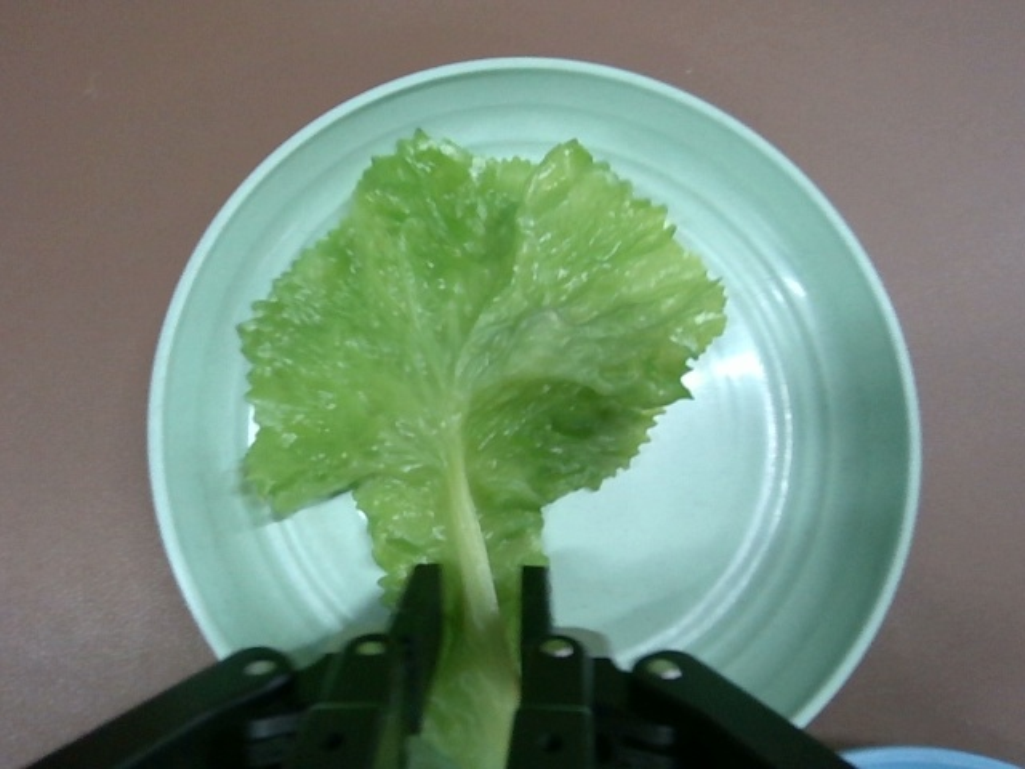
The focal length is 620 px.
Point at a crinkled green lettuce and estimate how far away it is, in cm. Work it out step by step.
Pixel: (478, 345)
Edges: (251, 319), (586, 488)
Size in the image = sqrt((586 - 251)^2 + (488 - 319)^2) = 375 px
Actual size ≈ 10.1 cm
Distance = focal length * actual size / size in the image = 620 * 10.1 / 375 = 16.7 cm
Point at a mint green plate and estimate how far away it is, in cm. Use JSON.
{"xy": [745, 548], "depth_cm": 17.8}
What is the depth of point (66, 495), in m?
0.17
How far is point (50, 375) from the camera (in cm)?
17.2
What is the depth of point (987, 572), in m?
0.19
